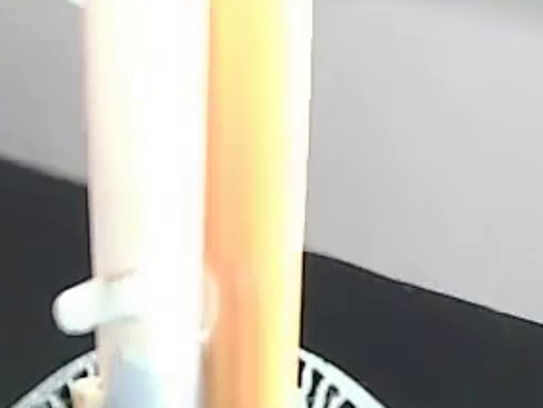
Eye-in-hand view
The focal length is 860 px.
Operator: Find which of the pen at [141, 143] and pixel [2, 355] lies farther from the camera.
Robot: pixel [2, 355]
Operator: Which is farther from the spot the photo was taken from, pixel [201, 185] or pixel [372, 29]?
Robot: pixel [372, 29]
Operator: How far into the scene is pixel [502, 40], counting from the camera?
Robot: 42.7 cm
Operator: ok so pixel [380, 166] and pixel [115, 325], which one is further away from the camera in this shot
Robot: pixel [380, 166]
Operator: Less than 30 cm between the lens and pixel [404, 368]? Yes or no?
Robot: no
